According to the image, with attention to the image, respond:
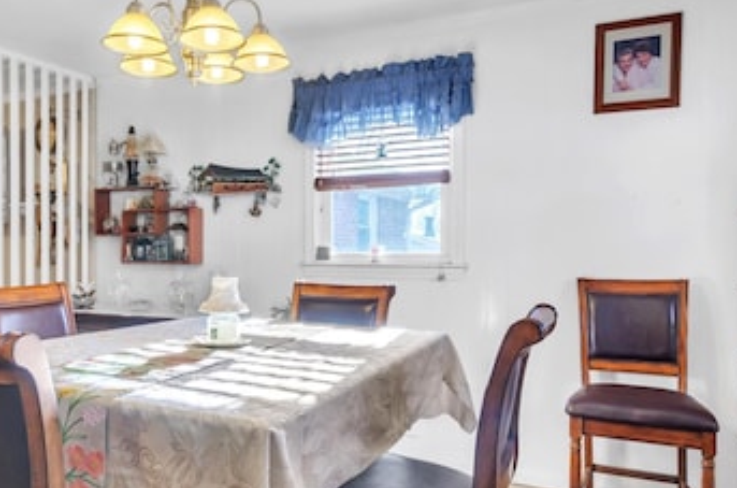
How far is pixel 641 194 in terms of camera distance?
3.24 metres

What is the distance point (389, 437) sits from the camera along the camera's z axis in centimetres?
169

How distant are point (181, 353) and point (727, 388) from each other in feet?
8.00

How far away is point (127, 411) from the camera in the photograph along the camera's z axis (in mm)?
1207

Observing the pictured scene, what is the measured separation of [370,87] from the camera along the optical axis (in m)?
3.63

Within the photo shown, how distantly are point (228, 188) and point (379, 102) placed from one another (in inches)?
40.3

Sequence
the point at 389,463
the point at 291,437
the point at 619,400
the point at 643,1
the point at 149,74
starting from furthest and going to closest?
the point at 643,1
the point at 619,400
the point at 149,74
the point at 389,463
the point at 291,437

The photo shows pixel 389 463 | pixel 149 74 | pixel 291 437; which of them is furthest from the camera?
pixel 149 74

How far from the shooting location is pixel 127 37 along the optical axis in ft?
6.10

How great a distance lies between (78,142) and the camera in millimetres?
4327

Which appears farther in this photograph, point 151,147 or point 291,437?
point 151,147

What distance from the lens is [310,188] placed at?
381 cm

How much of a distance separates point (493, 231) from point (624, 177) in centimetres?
62

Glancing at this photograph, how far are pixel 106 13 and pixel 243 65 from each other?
156cm

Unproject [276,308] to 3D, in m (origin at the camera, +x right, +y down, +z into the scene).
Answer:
(-0.55, 0.37, 3.80)

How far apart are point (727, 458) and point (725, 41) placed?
179cm

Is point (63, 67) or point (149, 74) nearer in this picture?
point (149, 74)

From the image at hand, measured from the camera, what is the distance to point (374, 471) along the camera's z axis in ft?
5.58

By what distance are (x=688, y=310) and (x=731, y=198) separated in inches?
19.8

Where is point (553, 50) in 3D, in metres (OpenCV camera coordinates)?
(0.85, -0.91, 3.38)

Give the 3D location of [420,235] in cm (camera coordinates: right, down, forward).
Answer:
(25, -4, 366)

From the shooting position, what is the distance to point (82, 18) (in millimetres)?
3318

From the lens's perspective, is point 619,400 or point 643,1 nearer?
point 619,400
